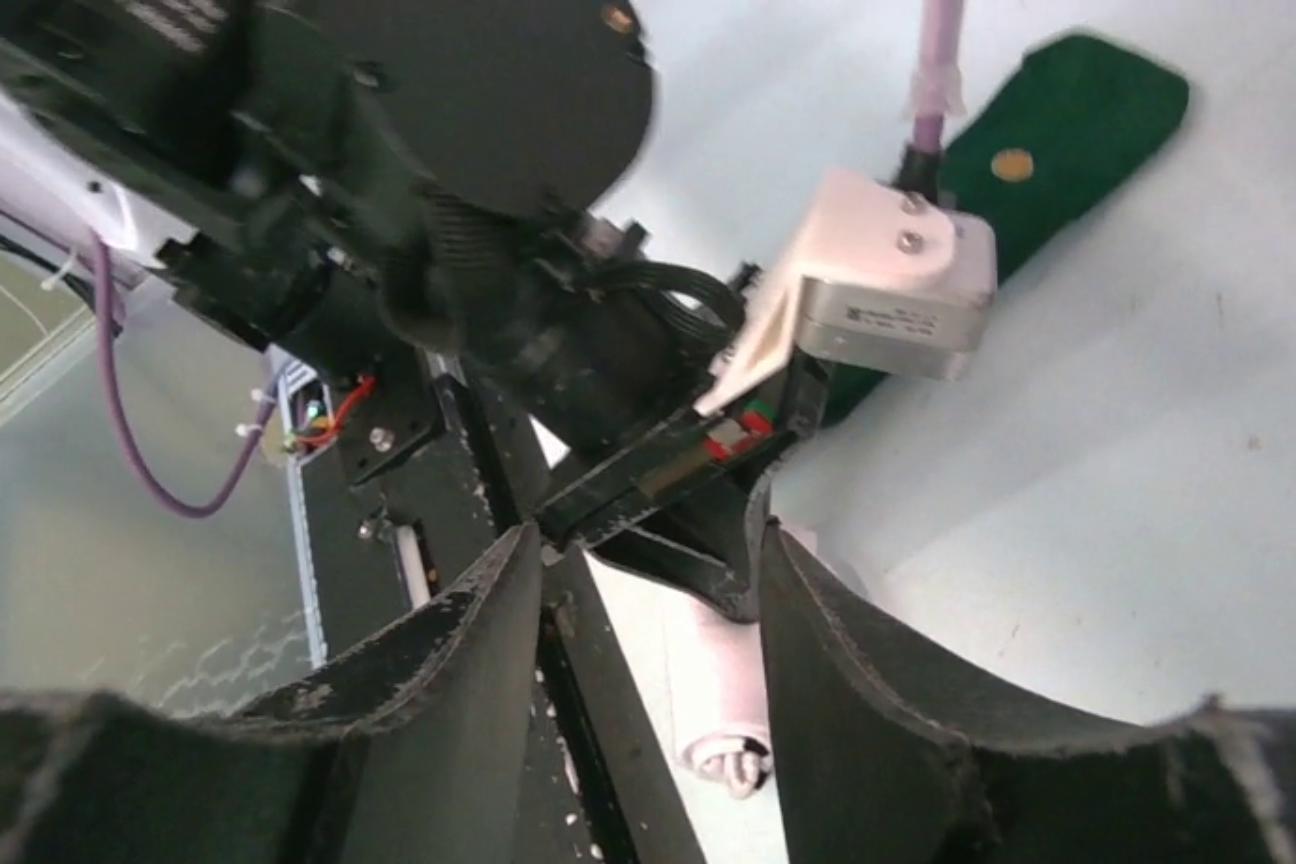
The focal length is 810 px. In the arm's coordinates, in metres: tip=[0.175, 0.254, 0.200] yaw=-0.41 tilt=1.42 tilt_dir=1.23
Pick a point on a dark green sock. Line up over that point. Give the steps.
Dark green sock: pixel (1092, 104)
Going straight down, the gripper lands at: (886, 722)
Offset right in the picture ~ 0.131 m
Offset up in the picture ~ 0.250 m
Picture right, in the arm's axes = (cos(yaw), sin(yaw)) = (cos(-0.41), sin(-0.41)) = (0.917, -0.399)
Picture up, in the arm's axes = (-sin(yaw), cos(yaw)) = (0.399, 0.917)
Move = offset right * picture right + offset up * picture up = 0.131 * (0.917, -0.399) + 0.250 * (0.399, 0.917) = (0.220, 0.177) m
New position = tip + move = (0.175, 0.254) + (0.220, 0.177) = (0.395, 0.431) m
Length of the move = sqrt(0.220**2 + 0.177**2) = 0.282 m
Already lined up (within 0.02 m)? 0.282 >= 0.02, so no
